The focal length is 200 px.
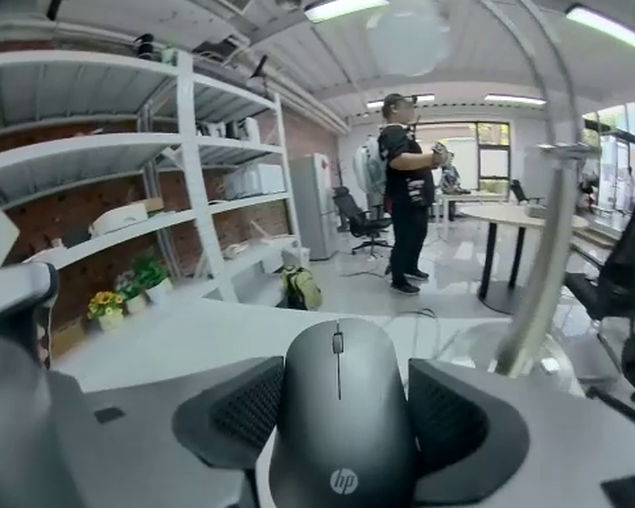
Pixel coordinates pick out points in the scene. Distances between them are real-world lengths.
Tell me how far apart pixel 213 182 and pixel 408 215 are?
5.790 feet

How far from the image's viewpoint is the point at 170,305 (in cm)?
94.1

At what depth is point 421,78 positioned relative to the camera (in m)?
2.311

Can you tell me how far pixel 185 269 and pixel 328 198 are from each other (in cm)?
198.7

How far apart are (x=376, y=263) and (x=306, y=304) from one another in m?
1.210

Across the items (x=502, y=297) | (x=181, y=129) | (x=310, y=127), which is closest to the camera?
(x=181, y=129)

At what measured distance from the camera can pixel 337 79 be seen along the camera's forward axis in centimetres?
265.0

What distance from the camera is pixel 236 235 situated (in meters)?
2.078

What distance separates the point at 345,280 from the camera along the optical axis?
2.177 metres

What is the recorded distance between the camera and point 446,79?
2.168 m

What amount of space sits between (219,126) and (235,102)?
22.7 centimetres

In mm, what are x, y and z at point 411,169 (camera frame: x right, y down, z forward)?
(590, -551, 1137)

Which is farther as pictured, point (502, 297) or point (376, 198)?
point (376, 198)

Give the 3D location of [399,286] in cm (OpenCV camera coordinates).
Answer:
(75.3, 31.0, 173.3)

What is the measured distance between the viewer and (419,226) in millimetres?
1390

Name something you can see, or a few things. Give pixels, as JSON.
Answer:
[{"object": "mouse", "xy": [338, 462]}]

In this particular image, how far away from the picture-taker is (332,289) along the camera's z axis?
2.044 meters

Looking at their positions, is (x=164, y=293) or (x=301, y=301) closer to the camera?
(x=164, y=293)
